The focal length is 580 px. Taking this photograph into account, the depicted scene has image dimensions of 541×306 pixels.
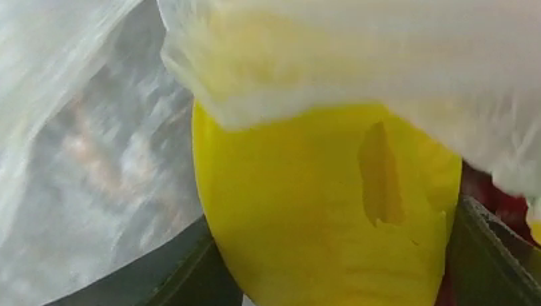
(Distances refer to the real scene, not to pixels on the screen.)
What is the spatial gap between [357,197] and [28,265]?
4.39 inches

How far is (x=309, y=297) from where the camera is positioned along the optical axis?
12.7 cm

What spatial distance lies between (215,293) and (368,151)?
0.040 m

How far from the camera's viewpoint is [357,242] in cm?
11.9

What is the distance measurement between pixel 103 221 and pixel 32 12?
62 mm

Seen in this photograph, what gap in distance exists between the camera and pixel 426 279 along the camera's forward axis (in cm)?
12.4

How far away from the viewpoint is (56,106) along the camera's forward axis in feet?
0.560

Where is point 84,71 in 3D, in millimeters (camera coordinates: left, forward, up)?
(51, 169, 23)

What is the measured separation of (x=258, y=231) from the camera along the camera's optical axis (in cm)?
11.9

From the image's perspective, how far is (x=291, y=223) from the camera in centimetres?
11.8

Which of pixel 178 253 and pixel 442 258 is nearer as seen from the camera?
pixel 178 253

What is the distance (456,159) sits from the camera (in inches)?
4.60

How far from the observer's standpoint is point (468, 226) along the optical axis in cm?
11.8

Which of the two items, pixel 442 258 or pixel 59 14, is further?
pixel 59 14

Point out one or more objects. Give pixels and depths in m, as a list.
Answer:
- yellow fruit (333, 219): 0.117 m

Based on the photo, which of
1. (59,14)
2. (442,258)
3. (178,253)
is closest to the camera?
(178,253)

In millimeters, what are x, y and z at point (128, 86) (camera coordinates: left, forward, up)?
(39, 172, 19)

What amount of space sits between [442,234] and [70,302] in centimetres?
7.5
